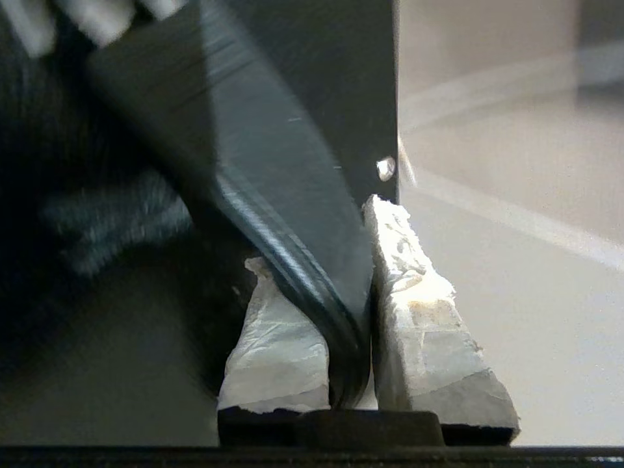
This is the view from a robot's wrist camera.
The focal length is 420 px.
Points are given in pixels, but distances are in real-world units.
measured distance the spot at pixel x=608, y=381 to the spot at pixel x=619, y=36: 33.9 centimetres.
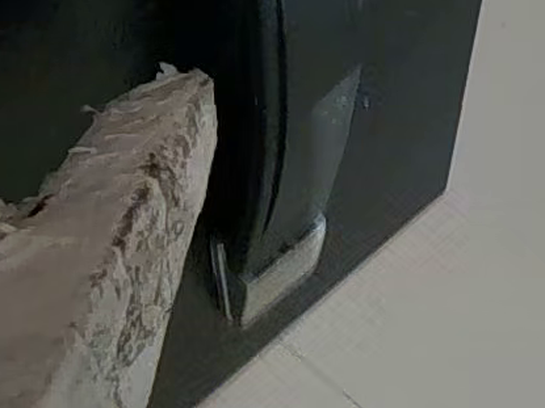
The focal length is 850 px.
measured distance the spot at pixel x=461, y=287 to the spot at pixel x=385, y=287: 5.1 centimetres.
